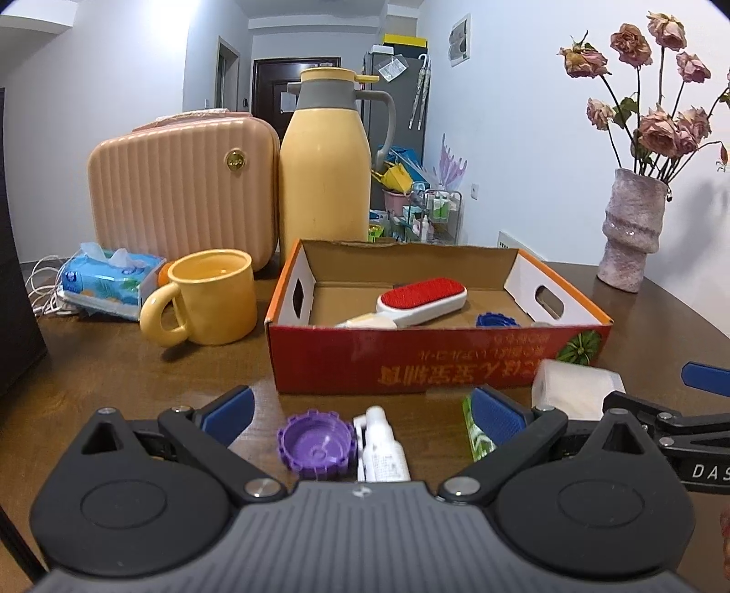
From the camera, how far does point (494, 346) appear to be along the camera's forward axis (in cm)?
26.8

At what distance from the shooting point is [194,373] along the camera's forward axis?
0.965 ft

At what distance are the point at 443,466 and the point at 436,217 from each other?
1.870 metres

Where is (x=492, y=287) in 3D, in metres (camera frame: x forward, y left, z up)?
(0.495, -0.197, 0.026)

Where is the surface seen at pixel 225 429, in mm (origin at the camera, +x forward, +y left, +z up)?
(110, 50, -45)

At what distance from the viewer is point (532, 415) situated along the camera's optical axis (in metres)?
0.095

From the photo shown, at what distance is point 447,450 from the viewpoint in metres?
0.234

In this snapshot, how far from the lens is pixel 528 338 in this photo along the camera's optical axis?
0.880ft

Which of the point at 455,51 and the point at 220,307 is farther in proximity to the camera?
the point at 455,51

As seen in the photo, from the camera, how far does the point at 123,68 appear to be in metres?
1.723

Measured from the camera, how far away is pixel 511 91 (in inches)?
50.45

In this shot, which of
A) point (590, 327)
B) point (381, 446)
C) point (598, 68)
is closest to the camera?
point (381, 446)

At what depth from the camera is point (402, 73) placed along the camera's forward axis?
8.082 feet

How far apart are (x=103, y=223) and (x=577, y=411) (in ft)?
2.083

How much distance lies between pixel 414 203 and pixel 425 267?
1.849 m

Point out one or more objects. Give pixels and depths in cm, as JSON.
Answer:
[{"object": "white bottle", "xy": [381, 449], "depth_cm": 20.5}, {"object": "mug", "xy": [208, 299], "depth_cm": 31.2}, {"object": "box", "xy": [434, 360], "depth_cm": 27.1}, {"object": "vase", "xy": [631, 227], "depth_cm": 49.1}, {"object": "red brush", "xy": [421, 299], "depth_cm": 39.0}, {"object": "table", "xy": [114, 378], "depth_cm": 26.9}]

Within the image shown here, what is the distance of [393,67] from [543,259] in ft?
7.518

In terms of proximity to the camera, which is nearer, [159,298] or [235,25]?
[159,298]
